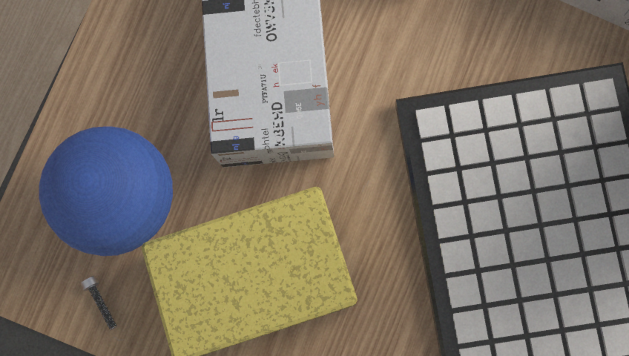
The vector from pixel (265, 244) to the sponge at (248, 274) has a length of 0.018 m.
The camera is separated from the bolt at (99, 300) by 0.450 m.
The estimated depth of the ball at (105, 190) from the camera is 0.397 m.
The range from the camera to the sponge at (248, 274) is 0.418 m.
